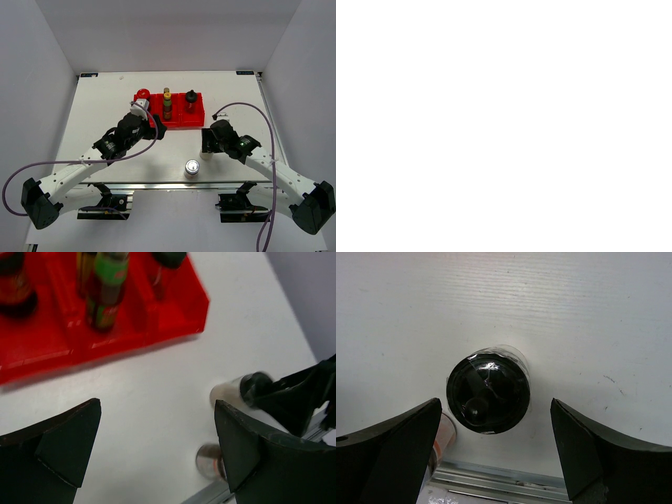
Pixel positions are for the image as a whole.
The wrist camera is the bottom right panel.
Compute the distance between the fingertips and the dark-lidded jar seen at column 488, row 396. (in metres) Number only. 0.012
